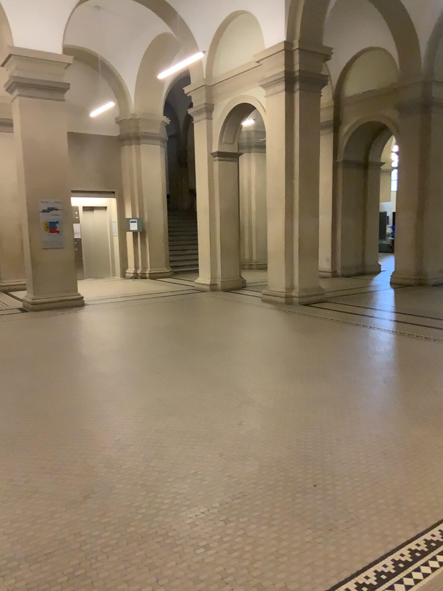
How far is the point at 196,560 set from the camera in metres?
2.26

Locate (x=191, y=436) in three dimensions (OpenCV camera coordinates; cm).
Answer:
(-21, 108, 358)

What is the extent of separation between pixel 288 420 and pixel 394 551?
1592 mm

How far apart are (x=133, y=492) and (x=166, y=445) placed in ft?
1.99

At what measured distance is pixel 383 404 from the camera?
4.11 m

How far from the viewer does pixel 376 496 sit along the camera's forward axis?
2752mm

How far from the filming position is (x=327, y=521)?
8.30 ft

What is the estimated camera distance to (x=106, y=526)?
2.53 meters

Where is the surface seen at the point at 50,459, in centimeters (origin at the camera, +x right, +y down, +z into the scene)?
(-113, 113, 326)

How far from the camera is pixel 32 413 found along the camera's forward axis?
4.06m

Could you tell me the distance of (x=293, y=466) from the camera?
122 inches

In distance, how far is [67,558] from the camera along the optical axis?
90.4 inches

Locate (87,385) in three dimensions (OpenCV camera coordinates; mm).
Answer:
(-1277, 928, 4707)

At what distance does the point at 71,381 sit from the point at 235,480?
247cm

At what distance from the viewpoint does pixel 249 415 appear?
12.9 feet
